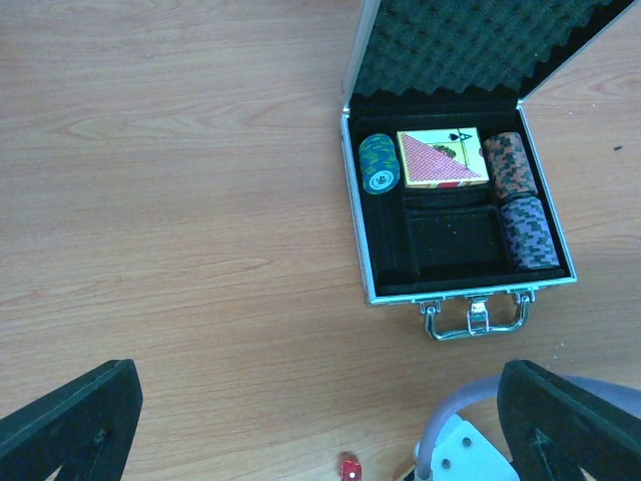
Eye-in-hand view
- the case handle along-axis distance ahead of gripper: 24 centimeters.
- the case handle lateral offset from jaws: Right: 16 centimeters.
